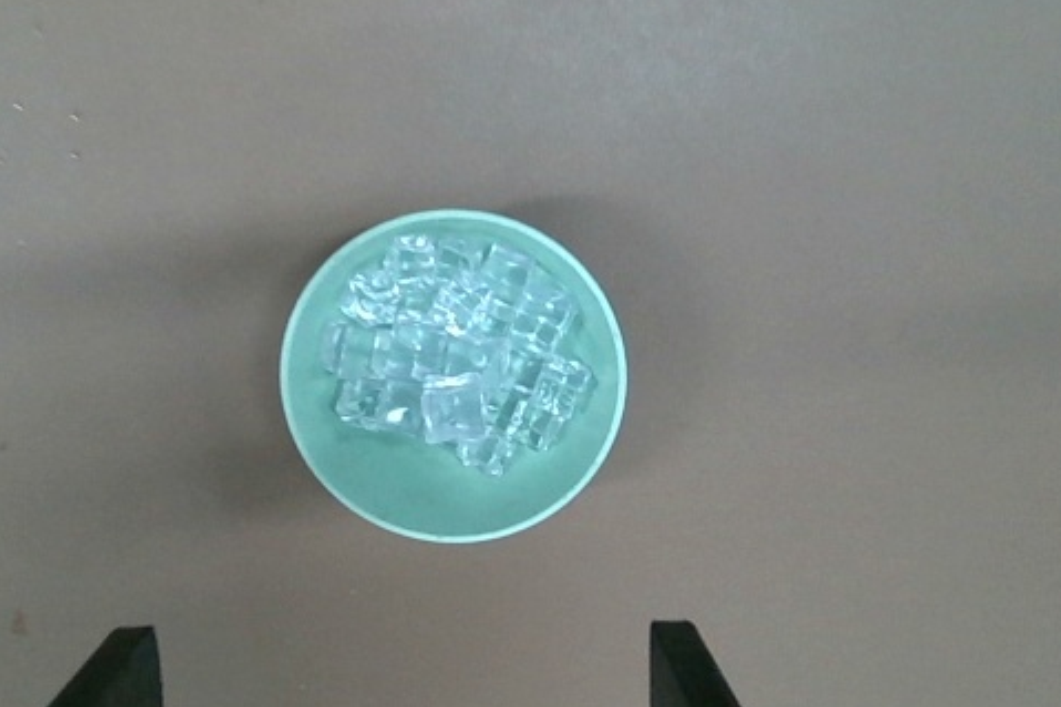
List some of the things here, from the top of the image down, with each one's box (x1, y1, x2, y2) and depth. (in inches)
green bowl: [279, 211, 627, 543]; 14.2 in
clear ice cube: [383, 235, 436, 293]; 13.6 in
clear ice cube: [434, 237, 483, 284]; 13.8 in
clear ice cube: [478, 242, 534, 306]; 13.7 in
clear ice cube: [341, 268, 399, 326]; 13.7 in
clear ice cube: [432, 273, 485, 337]; 14.0 in
clear ice cube: [394, 288, 443, 341]; 14.1 in
clear ice cube: [467, 290, 516, 341]; 14.0 in
clear ice cube: [319, 321, 348, 375]; 13.7 in
clear ice cube: [332, 326, 379, 381]; 13.9 in
clear ice cube: [401, 326, 450, 381]; 14.2 in
clear ice cube: [370, 330, 416, 381]; 14.1 in
clear ice cube: [443, 337, 512, 386]; 14.2 in
clear ice cube: [532, 355, 596, 421]; 14.0 in
clear ice cube: [421, 372, 487, 443]; 14.5 in
clear ice cube: [516, 408, 569, 452]; 14.2 in
clear ice cube: [456, 434, 516, 477]; 14.5 in

